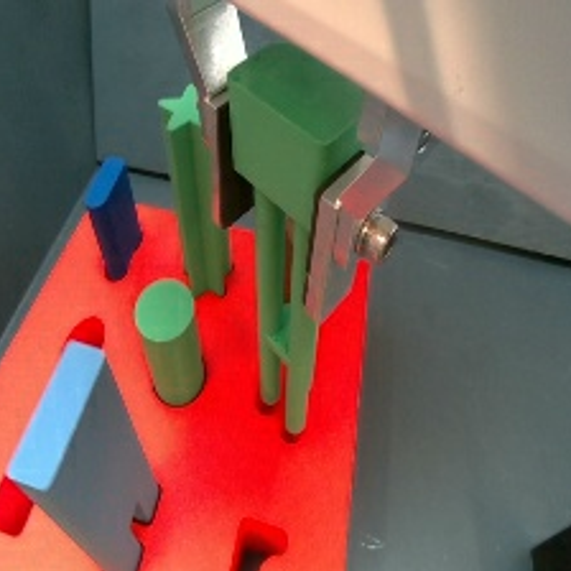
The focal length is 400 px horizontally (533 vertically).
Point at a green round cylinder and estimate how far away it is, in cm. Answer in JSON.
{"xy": [166, 319], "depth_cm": 21.3}
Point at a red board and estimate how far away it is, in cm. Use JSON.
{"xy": [228, 472], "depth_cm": 22.6}
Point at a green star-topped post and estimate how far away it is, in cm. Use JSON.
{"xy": [207, 251], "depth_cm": 26.3}
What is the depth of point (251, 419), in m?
0.24
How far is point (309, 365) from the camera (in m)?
0.19
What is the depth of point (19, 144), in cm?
33.9
